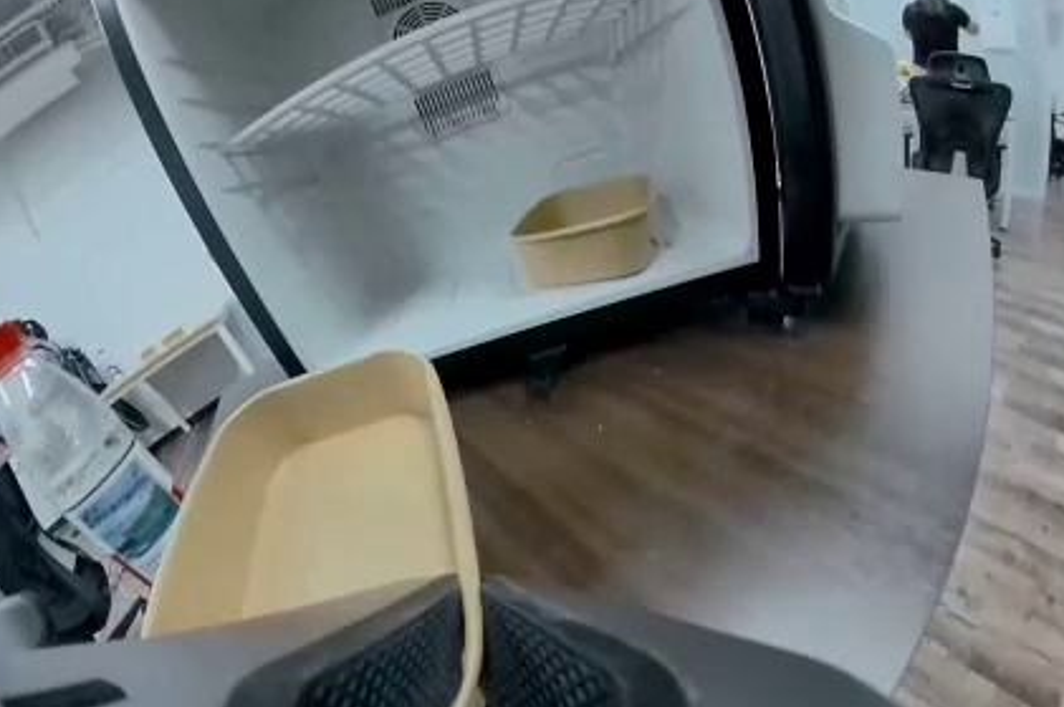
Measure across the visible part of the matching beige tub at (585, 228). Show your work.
Physical size ≈ 10.2 cm
Opposite edges: (517, 250), (651, 221)
Size in pixels = √((651 - 517)² + (250 - 221)²) = 137 px
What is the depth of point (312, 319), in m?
0.323
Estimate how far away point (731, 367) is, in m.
0.240
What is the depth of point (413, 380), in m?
0.178
